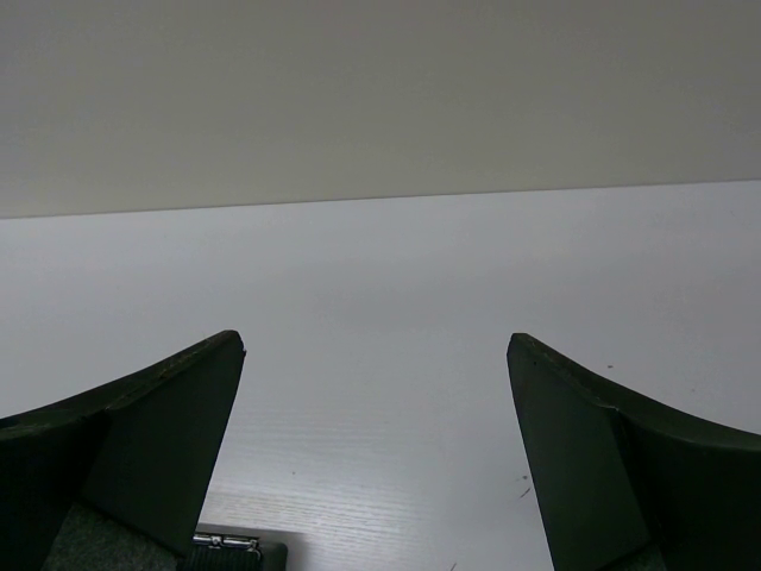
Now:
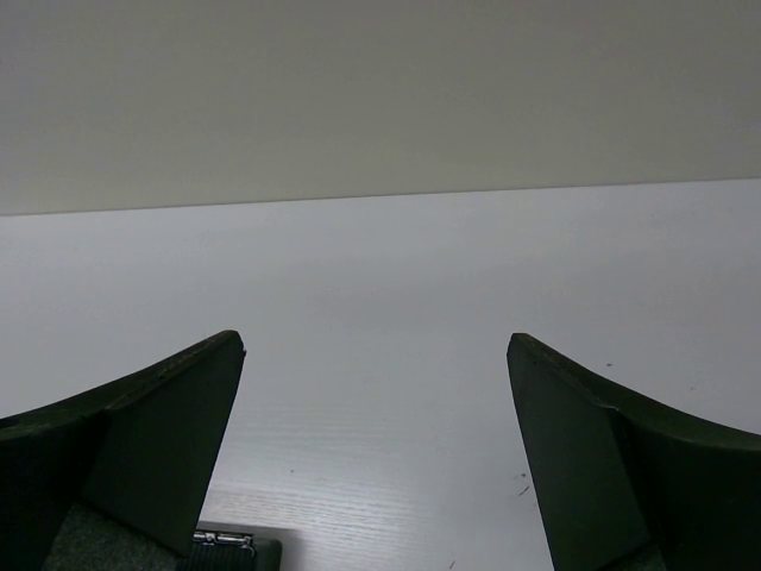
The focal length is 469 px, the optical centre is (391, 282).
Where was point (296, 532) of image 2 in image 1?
[299, 535]
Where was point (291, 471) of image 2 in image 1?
[293, 473]
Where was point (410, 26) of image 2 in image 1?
[410, 28]
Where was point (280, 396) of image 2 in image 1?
[280, 398]
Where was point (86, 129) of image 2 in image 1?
[86, 131]
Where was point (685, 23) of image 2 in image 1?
[685, 24]
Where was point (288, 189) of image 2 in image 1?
[288, 191]
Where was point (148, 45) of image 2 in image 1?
[148, 48]
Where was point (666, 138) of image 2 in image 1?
[666, 139]
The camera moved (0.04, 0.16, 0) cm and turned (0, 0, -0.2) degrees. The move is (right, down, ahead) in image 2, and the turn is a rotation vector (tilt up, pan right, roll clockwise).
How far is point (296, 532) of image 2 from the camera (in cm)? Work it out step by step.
In image 1: (299, 535)
Lens distortion: small
With the camera's turn undone = (299, 535) rotated by (0, 0, 0.2) degrees = (298, 535)
Parallax in y = 535 − 532 = 3 px, too small to triangulate
Depth ≈ 38.9 cm
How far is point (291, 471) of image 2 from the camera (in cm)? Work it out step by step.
In image 1: (293, 473)
Lens distortion: small
With the camera's turn undone = (293, 473) rotated by (0, 0, 0.2) degrees = (292, 473)
Parallax in y = 473 − 471 = 2 px, too small to triangulate
Depth ≈ 41.1 cm
